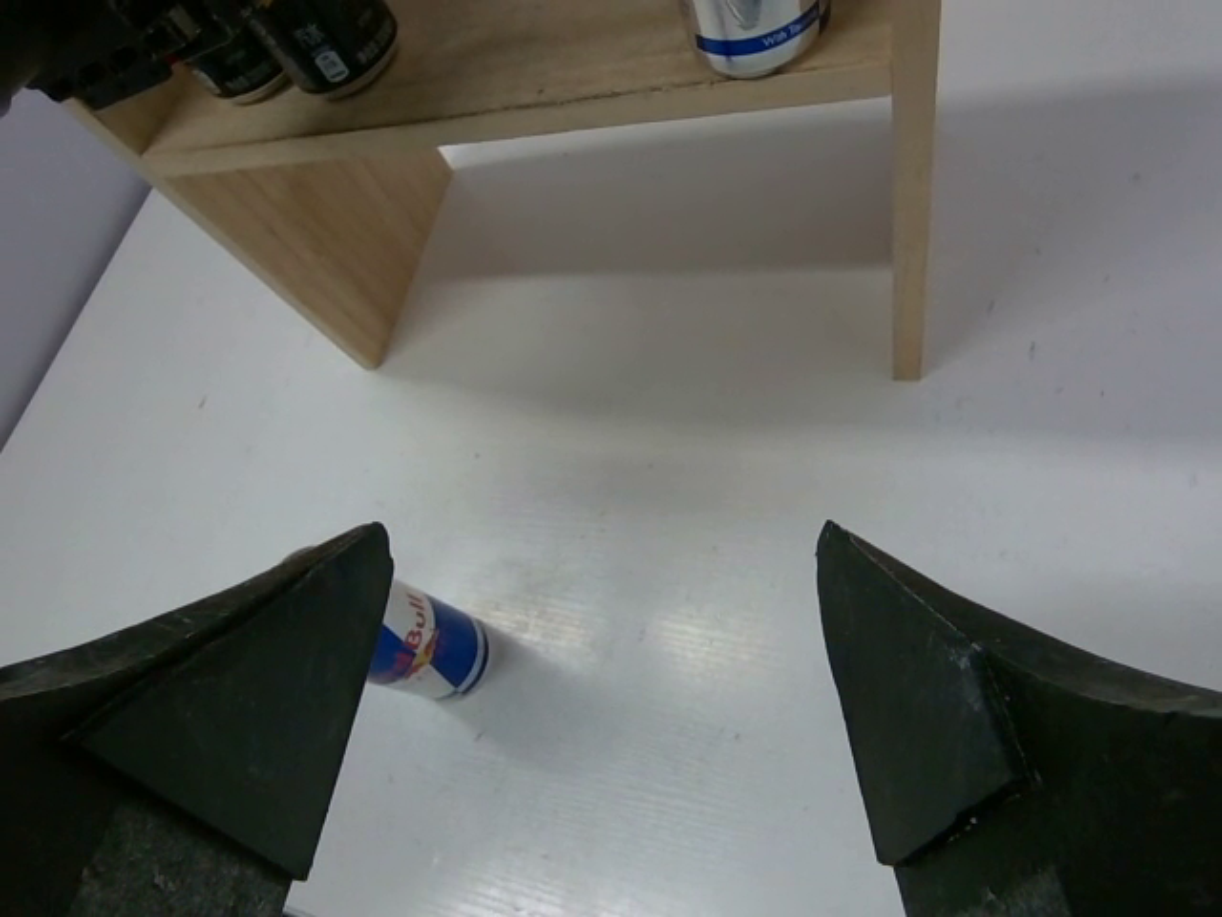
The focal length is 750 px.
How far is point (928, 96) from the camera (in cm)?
26.1
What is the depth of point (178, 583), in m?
0.541
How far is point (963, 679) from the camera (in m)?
0.083
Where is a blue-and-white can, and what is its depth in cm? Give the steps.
Position in the image: (430, 654)
Edge pixels: (421, 695), (445, 604)
Size in pixels = √((445 − 421)² + (695 − 604)²) = 94 px
Actual size ≈ 4.9 cm
Distance = focal length × actual size ÷ size in pixels = 750 × 4.9 ÷ 94 = 39.1 cm
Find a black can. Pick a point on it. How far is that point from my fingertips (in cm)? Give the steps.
Where the fingertips would meet: at (599, 547), depth ≈ 14.9 cm
Black can: at (333, 46), depth ≈ 32.0 cm
Forward = object depth − fingertip depth = 32.0 − 14.9 = 17.1 cm
Right of the fingertips ≈ -12.1 cm
Down from the fingertips ≈ -19.4 cm
Distance = √(forward² + right² + down²) = √(17.1² + (-12.1)² + (-19.4)²) = 28.6 cm
